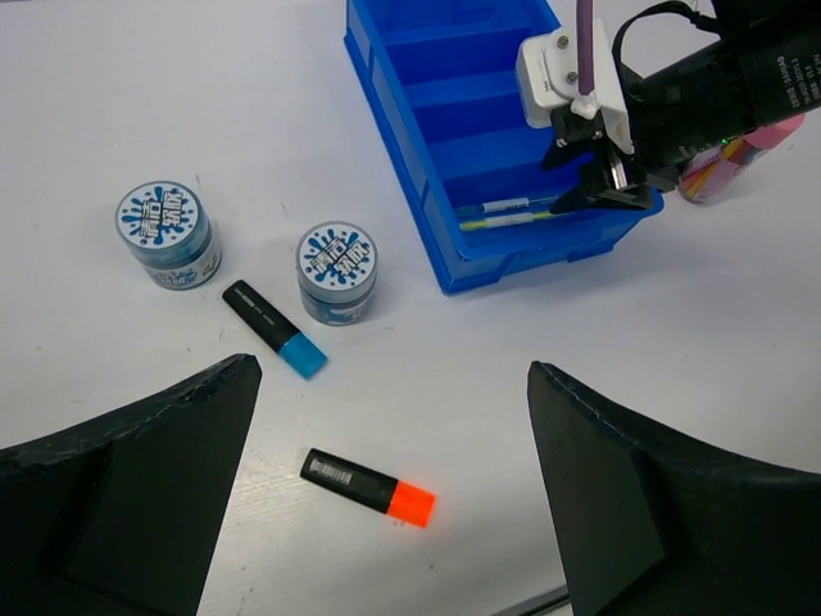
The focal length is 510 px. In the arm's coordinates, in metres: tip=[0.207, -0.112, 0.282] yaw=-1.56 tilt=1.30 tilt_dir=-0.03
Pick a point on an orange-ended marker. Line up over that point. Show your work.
Orange-ended marker: pixel (368, 485)
Going straight down, the gripper lands at: (352, 468)
Offset right in the picture ≈ 0.013 m
Offset up in the picture ≈ -0.012 m
Picture right, in the arm's axes = (cos(yaw), sin(yaw)) = (cos(-1.56), sin(-1.56)) = (0.011, -1.000)
Picture up, in the arm's axes = (-sin(yaw), cos(yaw)) = (1.000, 0.011)
Move = offset right * picture right + offset up * picture up = 0.013 * (0.011, -1.000) + (-0.012) * (1.000, 0.011) = (-0.012, -0.013) m
Target = tip + move = (0.207, -0.112) + (-0.012, -0.013) = (0.195, -0.125) m
Length of the move = sqrt((-0.012)^2 + (-0.013)^2) = 0.018 m
Lined up to begin with (within 0.02 m)? 0.018 < 0.02, so yes
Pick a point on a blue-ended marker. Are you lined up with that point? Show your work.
Blue-ended marker: pixel (272, 330)
Going straight down, the gripper lands at: (352, 468)
Offset right in the picture ≈ -0.072 m
Offset up in the picture ≈ 0.109 m
Picture right, in the arm's axes = (cos(yaw), sin(yaw)) = (cos(-1.56), sin(-1.56)) = (0.011, -1.000)
Picture up, in the arm's axes = (-sin(yaw), cos(yaw)) = (1.000, 0.011)
Move = offset right * picture right + offset up * picture up = -0.072 * (0.011, -1.000) + 0.109 * (1.000, 0.011) = (0.108, 0.073) m
Target = tip + move = (0.207, -0.112) + (0.108, 0.073) = (0.315, -0.039) m
Length of the move = sqrt(0.108^2 + 0.073^2) = 0.130 m
Lined up (within 0.02 m)? 0.130 >= 0.02, so no
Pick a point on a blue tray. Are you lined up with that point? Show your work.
Blue tray: pixel (384, 76)
Going straight down, the gripper lands at: (352, 468)
Offset right in the picture ≈ 0.008 m
Offset up in the picture ≈ 0.331 m
Picture right, in the arm's axes = (cos(yaw), sin(yaw)) = (cos(-1.56), sin(-1.56)) = (0.011, -1.000)
Picture up, in the arm's axes = (-sin(yaw), cos(yaw)) = (1.000, 0.011)
Move = offset right * picture right + offset up * picture up = 0.008 * (0.011, -1.000) + 0.331 * (1.000, 0.011) = (0.331, -0.004) m
Target = tip + move = (0.207, -0.112) + (0.331, -0.004) = (0.538, -0.116) m
Length of the move = sqrt(0.331^2 + (-0.004)^2) = 0.331 m
Lined up (within 0.02 m)? 0.331 >= 0.02, so no
